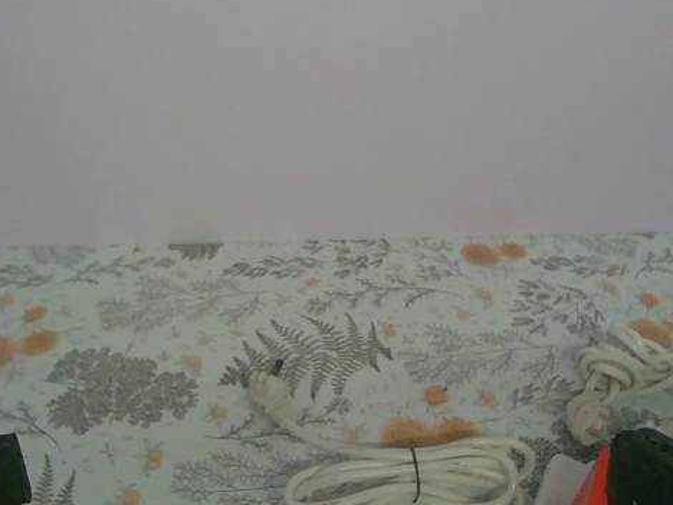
- How far from the camera would you say point column 521, row 360 is (millimeters)? Answer in JSON.
- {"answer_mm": 576}
- If you stretched a string from point column 532, row 124 straight to point column 581, row 39, how long would it be (millimeters)? Answer in JSON.
- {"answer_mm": 90}
- Point column 532, row 124 is how far from the camera (millimeters)? Answer in JSON.
- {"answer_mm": 633}
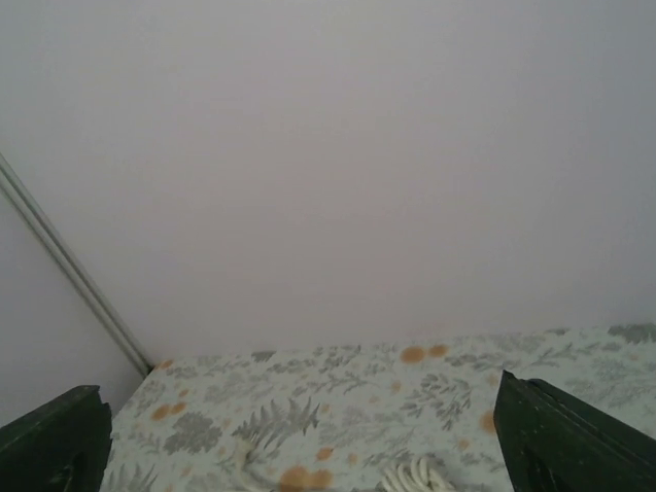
- How far from the camera would you say point column 556, row 449 is (millimeters)? Answer in JSON.
- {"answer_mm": 82}
- If you stretched a string from point column 556, row 449 straight to point column 269, row 32, how long would it be (millimeters)? Answer in JSON.
- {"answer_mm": 552}
- Point column 550, row 95 is how far from the camera (millimeters)? Answer in JSON.
- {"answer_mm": 491}
